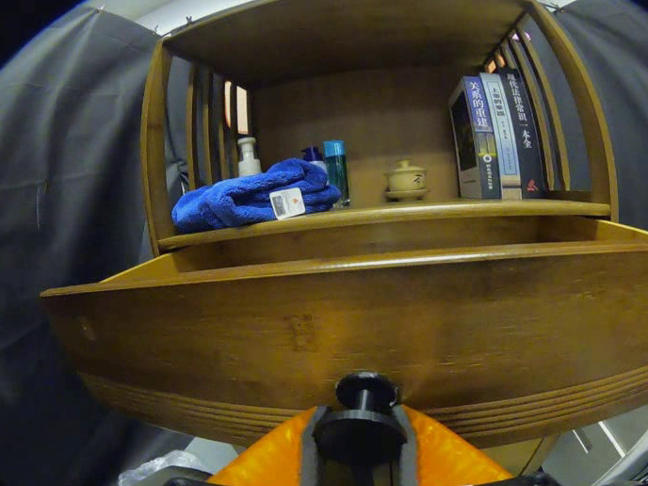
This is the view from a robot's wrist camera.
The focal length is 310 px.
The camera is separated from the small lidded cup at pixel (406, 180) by 22.1 inches.
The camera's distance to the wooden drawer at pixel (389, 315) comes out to 4.8 inches.
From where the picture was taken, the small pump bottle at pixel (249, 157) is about 23.9 inches away.
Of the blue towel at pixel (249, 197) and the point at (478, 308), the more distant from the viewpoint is the blue towel at pixel (249, 197).
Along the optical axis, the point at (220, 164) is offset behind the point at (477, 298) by 17.3 inches.
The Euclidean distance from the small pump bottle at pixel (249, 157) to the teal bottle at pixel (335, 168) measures 7.1 inches.
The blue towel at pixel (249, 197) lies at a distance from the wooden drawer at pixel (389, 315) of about 11.0 inches.
